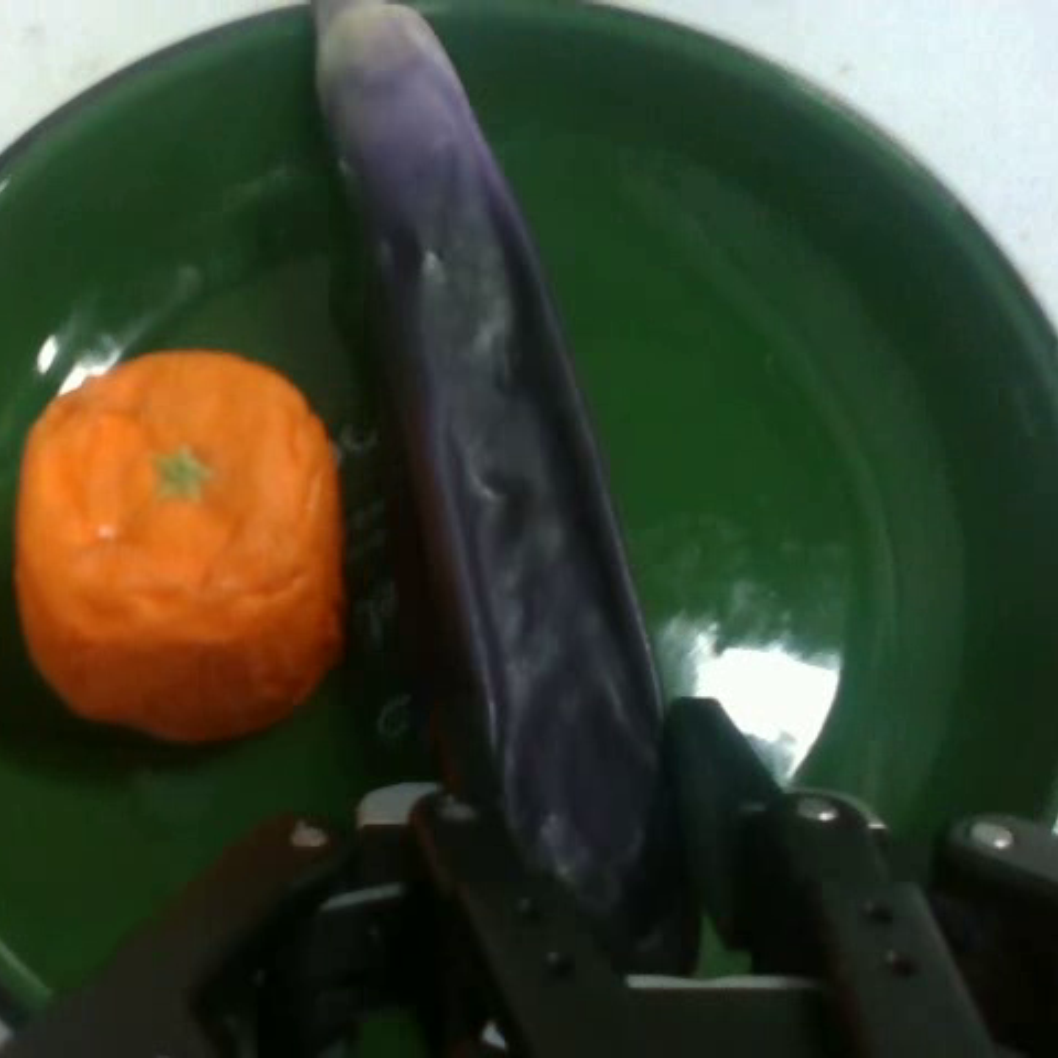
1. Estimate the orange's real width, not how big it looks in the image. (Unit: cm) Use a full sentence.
The physical width of the orange comes out to 5.1 cm.
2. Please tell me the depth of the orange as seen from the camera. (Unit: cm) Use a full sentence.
The orange has a depth from the camera of 19.8 cm.
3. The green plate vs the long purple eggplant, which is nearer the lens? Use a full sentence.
Comparing the green plate with the long purple eggplant, the nearer to the camera is the long purple eggplant.
